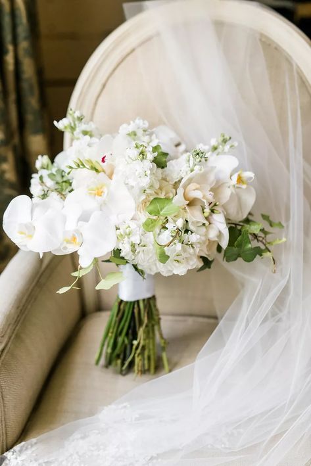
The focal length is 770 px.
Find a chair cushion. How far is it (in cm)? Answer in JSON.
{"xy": [104, 383], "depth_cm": 124.3}
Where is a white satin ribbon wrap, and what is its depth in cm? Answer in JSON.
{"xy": [135, 284], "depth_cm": 121.8}
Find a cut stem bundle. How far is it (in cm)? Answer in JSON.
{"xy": [133, 337], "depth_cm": 125.8}
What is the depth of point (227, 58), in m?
1.281
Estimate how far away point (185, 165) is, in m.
1.074
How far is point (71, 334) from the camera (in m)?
1.380
